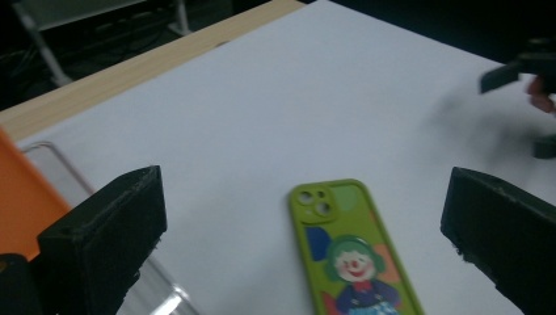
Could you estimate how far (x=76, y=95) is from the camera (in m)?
0.374

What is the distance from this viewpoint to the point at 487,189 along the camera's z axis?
73 mm

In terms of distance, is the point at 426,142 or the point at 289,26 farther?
the point at 289,26

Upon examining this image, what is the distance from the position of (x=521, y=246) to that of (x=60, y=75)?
1.789 meters

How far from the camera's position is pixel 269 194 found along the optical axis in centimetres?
26.8

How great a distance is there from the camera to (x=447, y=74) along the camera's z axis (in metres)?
0.426

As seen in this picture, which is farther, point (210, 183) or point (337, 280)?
point (210, 183)

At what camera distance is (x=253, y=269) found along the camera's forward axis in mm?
222

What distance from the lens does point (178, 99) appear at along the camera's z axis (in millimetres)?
348

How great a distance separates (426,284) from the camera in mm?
225

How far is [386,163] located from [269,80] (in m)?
0.187

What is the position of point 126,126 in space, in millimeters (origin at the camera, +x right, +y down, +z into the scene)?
(-167, -34, 312)

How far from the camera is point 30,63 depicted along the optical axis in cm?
151.9

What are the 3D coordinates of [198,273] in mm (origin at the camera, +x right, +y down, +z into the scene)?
(-61, 89, 217)

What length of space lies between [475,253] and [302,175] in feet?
0.691

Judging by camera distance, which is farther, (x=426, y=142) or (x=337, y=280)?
(x=426, y=142)

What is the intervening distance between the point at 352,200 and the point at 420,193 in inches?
3.10
